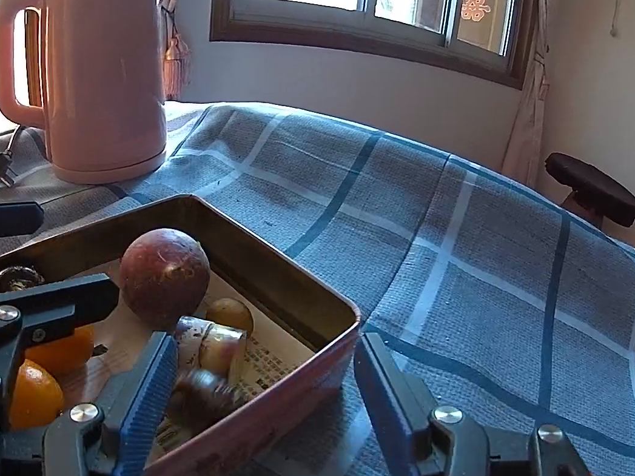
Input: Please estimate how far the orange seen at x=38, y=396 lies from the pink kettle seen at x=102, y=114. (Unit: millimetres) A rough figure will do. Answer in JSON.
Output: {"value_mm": 281}
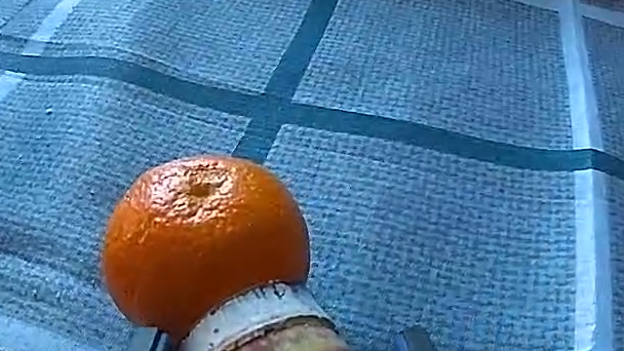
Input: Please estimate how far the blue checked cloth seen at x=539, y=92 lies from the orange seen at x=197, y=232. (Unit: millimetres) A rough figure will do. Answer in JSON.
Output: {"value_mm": 142}
